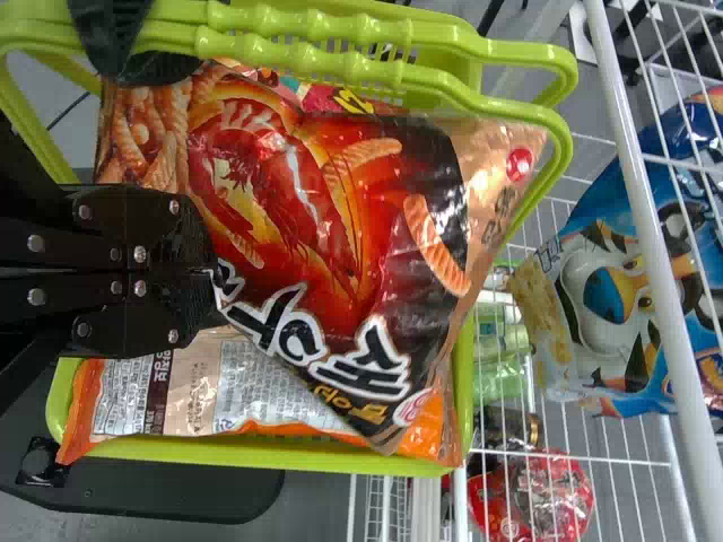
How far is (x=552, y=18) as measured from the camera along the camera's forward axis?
1.255ft

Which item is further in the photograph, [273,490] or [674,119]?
[273,490]

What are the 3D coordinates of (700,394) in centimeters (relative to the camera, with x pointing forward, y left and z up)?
(20.5, -15.5, -5.9)

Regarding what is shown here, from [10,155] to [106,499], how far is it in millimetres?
724

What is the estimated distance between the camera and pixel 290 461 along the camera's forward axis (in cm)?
31.0

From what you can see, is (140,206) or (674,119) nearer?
(140,206)

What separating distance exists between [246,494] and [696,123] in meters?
0.728

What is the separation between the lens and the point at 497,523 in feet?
1.806

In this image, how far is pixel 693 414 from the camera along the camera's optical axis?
0.202 metres

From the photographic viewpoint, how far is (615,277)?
40.9cm

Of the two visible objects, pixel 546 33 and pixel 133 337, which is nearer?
pixel 133 337

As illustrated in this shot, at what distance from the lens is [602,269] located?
16.57 inches

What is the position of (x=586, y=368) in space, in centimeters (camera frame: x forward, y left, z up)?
(42.6, -21.2, -9.7)

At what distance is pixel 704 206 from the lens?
0.363 metres

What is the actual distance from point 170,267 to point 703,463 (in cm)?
23.6

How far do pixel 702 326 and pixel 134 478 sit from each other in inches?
28.82

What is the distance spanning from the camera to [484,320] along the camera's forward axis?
734mm

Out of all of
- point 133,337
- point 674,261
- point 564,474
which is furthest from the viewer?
point 564,474

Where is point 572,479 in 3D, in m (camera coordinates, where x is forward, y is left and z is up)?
(0.510, -0.237, -0.244)

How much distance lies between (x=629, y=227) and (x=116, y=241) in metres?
0.423

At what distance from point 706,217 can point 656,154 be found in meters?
0.070

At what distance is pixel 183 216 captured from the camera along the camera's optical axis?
15.7 cm

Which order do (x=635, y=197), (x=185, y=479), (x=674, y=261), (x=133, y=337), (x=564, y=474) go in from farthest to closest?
1. (x=185, y=479)
2. (x=564, y=474)
3. (x=674, y=261)
4. (x=635, y=197)
5. (x=133, y=337)
